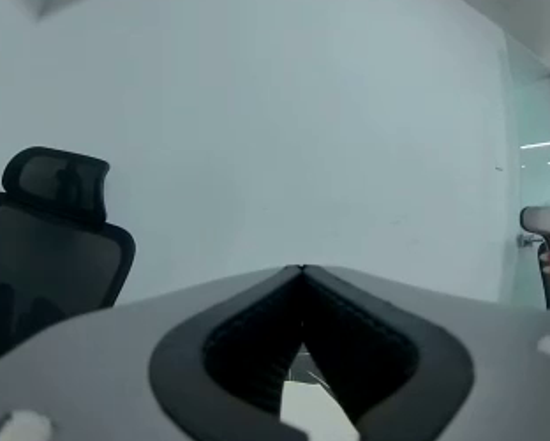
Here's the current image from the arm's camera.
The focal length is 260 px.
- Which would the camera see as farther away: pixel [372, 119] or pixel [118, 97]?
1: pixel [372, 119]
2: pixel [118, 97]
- 1: pixel [372, 119]
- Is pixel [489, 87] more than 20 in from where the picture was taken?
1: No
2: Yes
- 2: Yes
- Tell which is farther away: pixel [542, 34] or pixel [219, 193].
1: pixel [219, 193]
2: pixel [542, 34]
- 2: pixel [542, 34]
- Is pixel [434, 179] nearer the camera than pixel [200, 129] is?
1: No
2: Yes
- 1: No
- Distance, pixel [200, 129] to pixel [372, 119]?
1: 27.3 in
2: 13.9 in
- 1: 27.3 in
